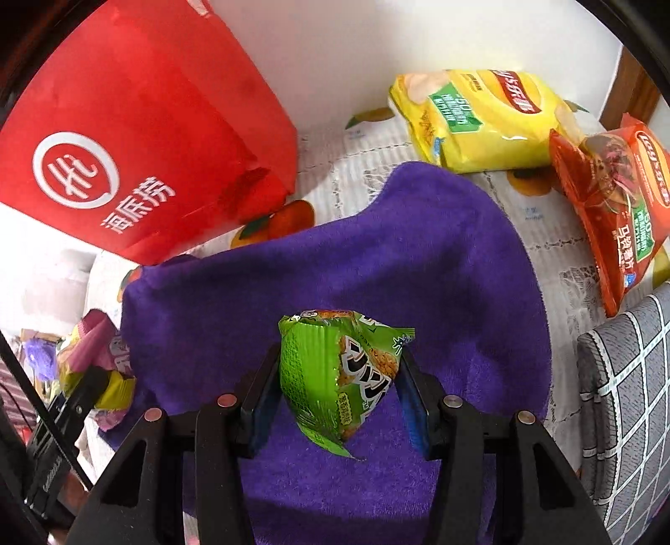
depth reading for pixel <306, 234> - 0.153 metres
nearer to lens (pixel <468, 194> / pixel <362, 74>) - pixel <468, 194>
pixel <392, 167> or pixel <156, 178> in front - pixel <156, 178>
